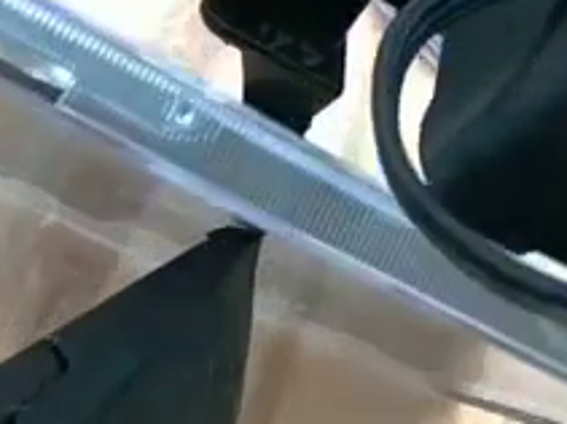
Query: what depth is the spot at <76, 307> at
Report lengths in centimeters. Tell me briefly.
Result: Roughly 17.2 cm.
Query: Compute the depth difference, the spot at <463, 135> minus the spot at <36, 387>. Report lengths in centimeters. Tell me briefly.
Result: Roughly 3.6 cm.
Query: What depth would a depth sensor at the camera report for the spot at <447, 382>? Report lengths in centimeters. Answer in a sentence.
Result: Its depth is about 17.8 cm.
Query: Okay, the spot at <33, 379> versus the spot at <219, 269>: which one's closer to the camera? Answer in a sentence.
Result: The nearer one is the spot at <33, 379>.
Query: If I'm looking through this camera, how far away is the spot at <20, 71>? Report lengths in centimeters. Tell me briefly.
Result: Estimated at 9.9 cm.
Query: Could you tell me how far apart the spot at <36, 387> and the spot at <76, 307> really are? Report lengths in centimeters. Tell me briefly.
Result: Close to 10.4 cm.
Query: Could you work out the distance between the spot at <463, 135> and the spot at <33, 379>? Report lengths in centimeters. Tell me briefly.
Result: Looks like 5.8 cm.
